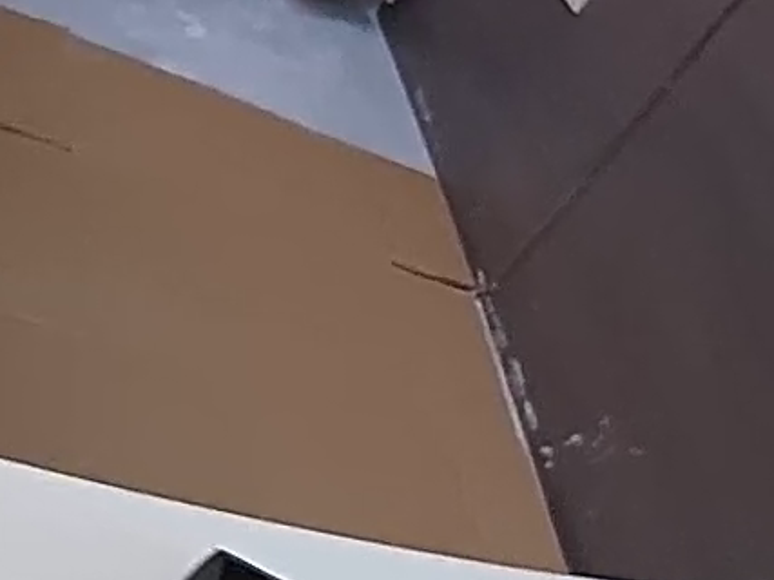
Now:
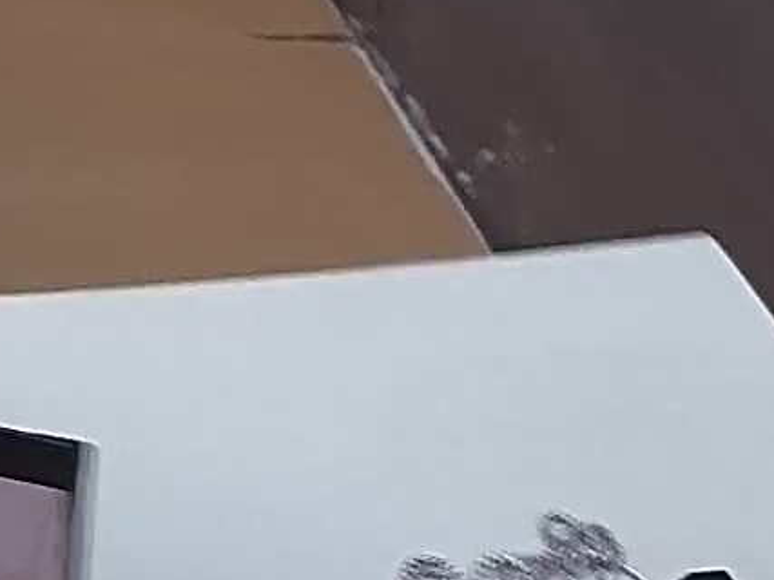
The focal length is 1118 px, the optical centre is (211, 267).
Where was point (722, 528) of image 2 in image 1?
out of view
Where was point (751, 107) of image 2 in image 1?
out of view
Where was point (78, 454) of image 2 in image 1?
out of view
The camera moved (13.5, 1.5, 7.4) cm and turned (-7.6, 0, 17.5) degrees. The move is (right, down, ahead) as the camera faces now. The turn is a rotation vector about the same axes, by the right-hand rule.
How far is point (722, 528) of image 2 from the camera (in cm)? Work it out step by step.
Same point in image 1: out of view, so can't triangulate
Depth by eye ~ 30.6 cm
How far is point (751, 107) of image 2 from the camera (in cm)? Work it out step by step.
Same point in image 1: out of view, so can't triangulate
Depth by eye ~ 78.3 cm
